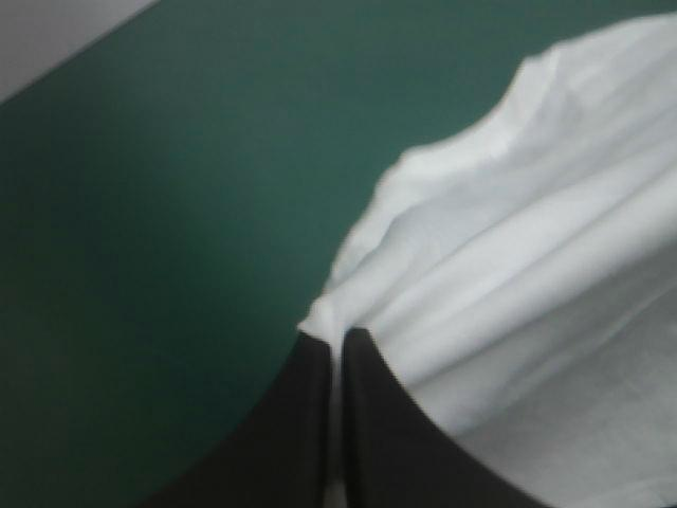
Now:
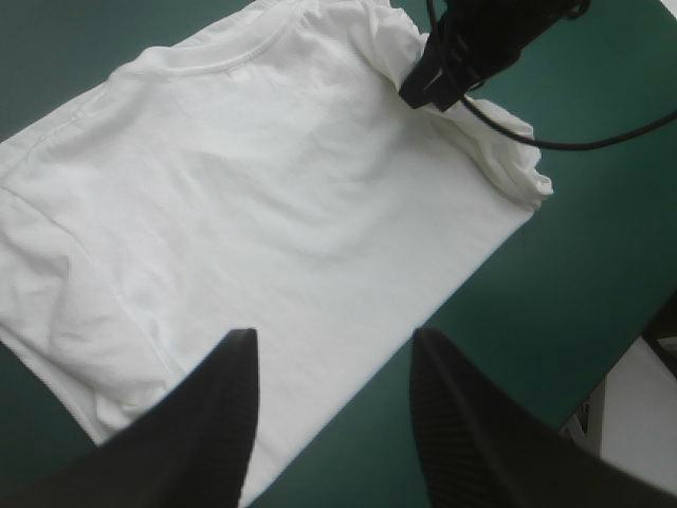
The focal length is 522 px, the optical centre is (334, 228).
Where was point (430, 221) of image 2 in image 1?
out of view
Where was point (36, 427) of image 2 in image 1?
out of view
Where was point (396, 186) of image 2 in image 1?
out of view
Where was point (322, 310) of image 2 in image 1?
out of view
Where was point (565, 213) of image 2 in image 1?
out of view
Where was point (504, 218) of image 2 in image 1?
out of view
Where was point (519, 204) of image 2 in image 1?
out of view
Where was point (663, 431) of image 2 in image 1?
out of view
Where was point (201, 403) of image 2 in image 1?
on the gripper
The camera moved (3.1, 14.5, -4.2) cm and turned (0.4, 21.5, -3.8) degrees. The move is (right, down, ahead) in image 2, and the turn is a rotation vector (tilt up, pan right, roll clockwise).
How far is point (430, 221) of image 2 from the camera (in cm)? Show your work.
In image 1: out of view, so can't triangulate
Estimated depth ≈ 45.2 cm
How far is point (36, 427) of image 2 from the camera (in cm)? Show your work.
In image 1: out of view, so can't triangulate
Estimated depth ≈ 32.9 cm
